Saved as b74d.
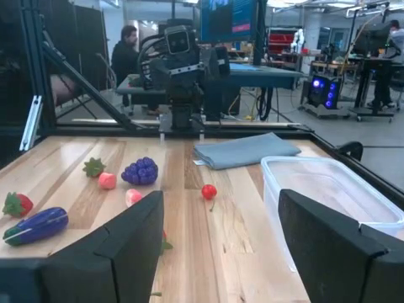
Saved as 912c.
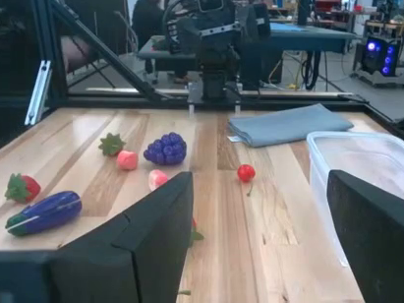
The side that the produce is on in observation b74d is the left.
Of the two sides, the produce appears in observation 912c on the left.
